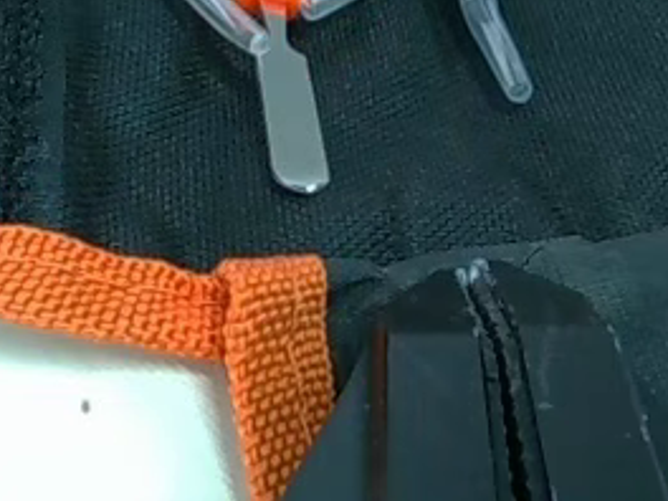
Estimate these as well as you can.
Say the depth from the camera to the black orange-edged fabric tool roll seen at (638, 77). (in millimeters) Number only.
139
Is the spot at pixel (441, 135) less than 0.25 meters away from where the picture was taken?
yes
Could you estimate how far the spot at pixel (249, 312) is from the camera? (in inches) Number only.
4.0
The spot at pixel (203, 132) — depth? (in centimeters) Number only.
12.6
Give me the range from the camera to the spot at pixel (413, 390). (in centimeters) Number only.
7.3
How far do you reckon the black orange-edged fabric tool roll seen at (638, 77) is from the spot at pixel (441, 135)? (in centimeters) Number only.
3.2
